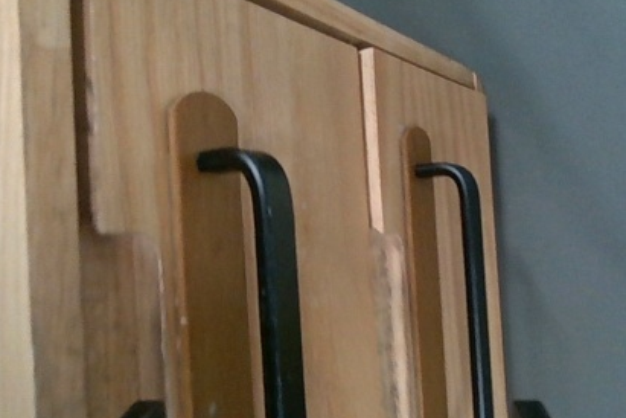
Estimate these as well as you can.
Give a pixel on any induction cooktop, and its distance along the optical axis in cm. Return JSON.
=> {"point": null, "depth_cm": null}
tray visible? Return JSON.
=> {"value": false}
Can the camera see the thin black bar handle right now? Return JSON.
=> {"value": true}
